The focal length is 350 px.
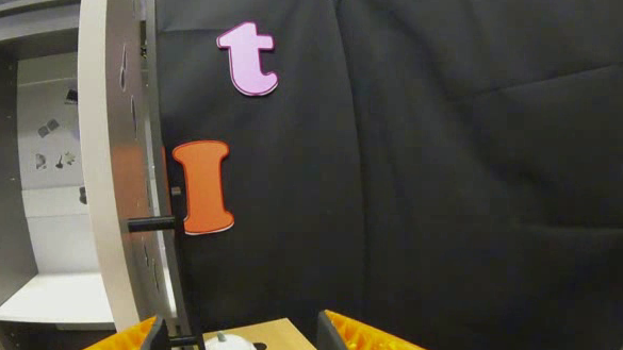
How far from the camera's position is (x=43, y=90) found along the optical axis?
54.5 centimetres

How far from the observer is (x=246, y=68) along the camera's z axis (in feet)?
2.67

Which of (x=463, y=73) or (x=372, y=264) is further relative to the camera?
(x=372, y=264)

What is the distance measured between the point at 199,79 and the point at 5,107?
458 mm

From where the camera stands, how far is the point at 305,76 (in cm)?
90.6

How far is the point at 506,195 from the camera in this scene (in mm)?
694

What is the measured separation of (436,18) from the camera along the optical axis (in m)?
0.77

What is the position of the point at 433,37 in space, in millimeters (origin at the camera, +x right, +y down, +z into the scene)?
(337, -392, 791)

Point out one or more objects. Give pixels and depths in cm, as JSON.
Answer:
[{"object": "open cabinet door", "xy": [112, 145], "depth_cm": 13.5}]

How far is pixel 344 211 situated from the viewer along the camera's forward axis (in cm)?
99.6

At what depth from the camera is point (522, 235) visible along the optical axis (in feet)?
2.17

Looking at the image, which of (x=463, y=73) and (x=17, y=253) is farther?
(x=463, y=73)

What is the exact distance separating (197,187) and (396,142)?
557mm

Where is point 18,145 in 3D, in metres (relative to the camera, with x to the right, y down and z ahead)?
(-0.611, -0.069, 0.526)

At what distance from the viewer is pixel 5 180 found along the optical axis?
0.46 metres

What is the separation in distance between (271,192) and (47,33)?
0.66 m

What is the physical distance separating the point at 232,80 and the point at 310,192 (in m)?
0.39
